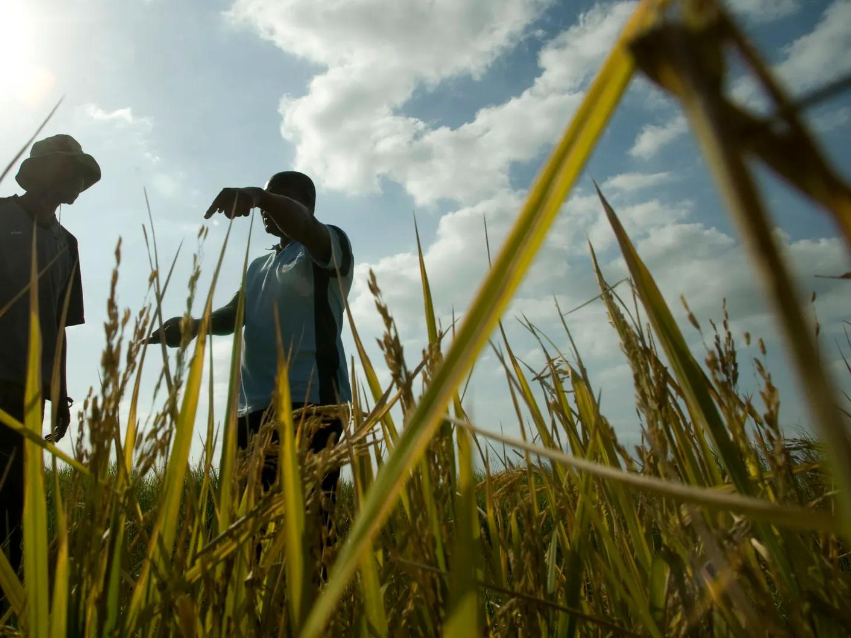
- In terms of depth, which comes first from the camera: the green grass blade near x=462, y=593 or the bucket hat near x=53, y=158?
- the green grass blade
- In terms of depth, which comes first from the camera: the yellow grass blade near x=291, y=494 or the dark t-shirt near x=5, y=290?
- the yellow grass blade
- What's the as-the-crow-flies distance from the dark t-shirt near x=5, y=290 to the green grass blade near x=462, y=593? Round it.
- roughly 85 inches
